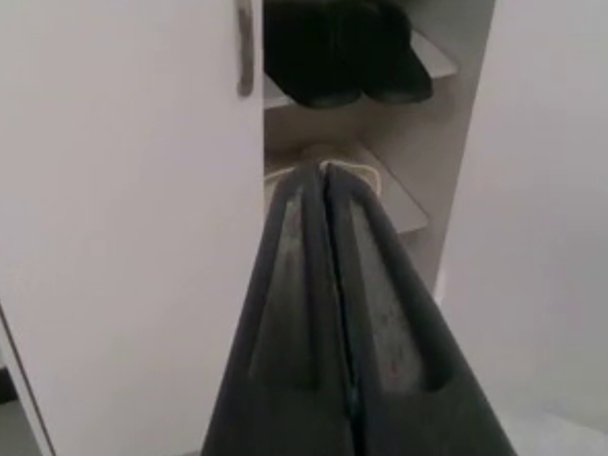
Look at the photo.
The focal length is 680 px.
Question: In the actual world, the spot at pixel (198,40) is how far from the spot at pixel (446,133)?
Answer: ~305 millimetres

Question: Please tell me the depth of the spot at pixel (477,186) as seen from the camera.
Answer: ~693 millimetres

Question: I want to know how far the spot at pixel (1,215) is from the spot at pixel (563,54).
Answer: ~494 millimetres

Question: What's the depth to the spot at pixel (446,133)?
Answer: ~686 millimetres

Question: What's the camera depth reading for the spot at pixel (563,54)?
Answer: ~604 millimetres

Question: Pick the farther one: the spot at pixel (198,40) or the spot at pixel (306,38).
Answer: The spot at pixel (306,38)

Question: From the camera, how far is the spot at pixel (194,223)?
Answer: ~573 millimetres

Question: At what distance from the camera does the spot at pixel (1,215) appear?
Answer: ~502 millimetres

